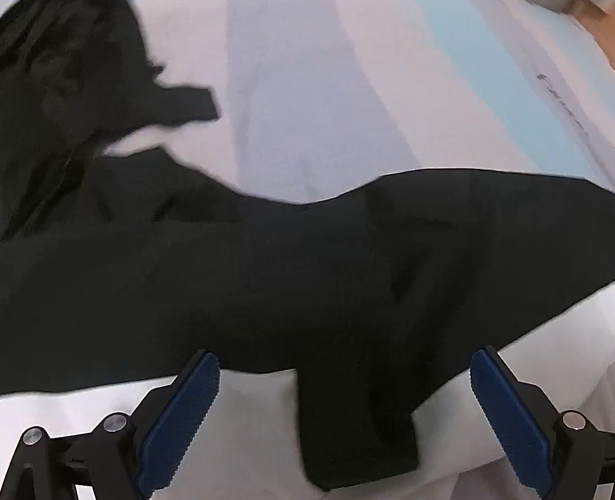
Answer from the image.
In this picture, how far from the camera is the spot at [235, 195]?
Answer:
21.9 centimetres.
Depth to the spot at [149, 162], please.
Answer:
18.6 centimetres.
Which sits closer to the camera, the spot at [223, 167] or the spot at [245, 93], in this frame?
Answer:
The spot at [223, 167].
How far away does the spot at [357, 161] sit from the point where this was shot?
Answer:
26.0 centimetres.
